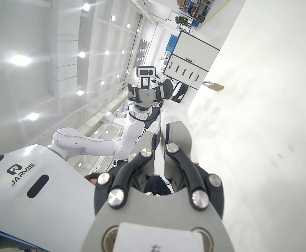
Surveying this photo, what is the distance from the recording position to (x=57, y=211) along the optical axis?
0.965 feet

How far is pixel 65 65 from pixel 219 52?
4022mm

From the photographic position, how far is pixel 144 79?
1.378 ft

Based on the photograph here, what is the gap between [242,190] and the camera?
18.2 centimetres

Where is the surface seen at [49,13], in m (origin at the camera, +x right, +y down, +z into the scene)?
(-2.352, -2.364, 2.174)

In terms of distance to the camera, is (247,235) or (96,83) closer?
(247,235)

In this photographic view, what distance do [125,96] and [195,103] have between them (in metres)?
6.156

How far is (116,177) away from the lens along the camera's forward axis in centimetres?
6.9

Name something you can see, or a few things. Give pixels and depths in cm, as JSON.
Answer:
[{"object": "shackle", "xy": [205, 83], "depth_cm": 39.0}]

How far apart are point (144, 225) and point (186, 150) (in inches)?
2.50

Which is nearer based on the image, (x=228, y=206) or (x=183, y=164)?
(x=183, y=164)

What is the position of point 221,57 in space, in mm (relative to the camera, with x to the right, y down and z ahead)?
(265, -254, 450)

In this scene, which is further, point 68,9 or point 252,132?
point 68,9

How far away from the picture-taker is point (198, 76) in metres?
1.759

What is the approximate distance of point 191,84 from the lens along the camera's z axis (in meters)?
1.827

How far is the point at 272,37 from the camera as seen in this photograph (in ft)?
0.747

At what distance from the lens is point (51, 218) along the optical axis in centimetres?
27.6

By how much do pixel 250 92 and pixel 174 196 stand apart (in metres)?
0.291
